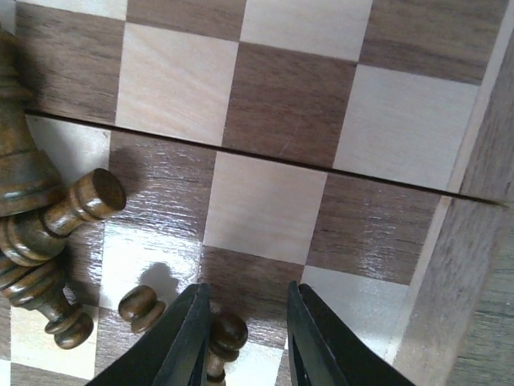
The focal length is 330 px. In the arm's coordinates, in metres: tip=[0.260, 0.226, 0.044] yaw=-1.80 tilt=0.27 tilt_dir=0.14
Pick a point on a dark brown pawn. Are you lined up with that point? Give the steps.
Dark brown pawn: pixel (33, 237)
Spot straight below the gripper: (249, 295)
Gap right in the picture ≈ -0.055 m
Gap up in the picture ≈ 0.022 m
Picture right, in the arm's axes = (cos(yaw), sin(yaw)) = (cos(-1.80), sin(-1.80)) = (-0.227, -0.974)
Picture up, in the arm's axes = (-sin(yaw), cos(yaw)) = (0.974, -0.227)
Move = gap right × picture right + gap up × picture up = -0.055 × (-0.227, -0.974) + 0.022 × (0.974, -0.227) = (0.034, 0.049) m
Target = tip + move = (0.260, 0.226) + (0.034, 0.049) = (0.294, 0.275) m
Distance to move = √(0.034² + 0.049²) = 0.060 m
Lined up (within 0.02 m)? 0.060 ≥ 0.02, so no
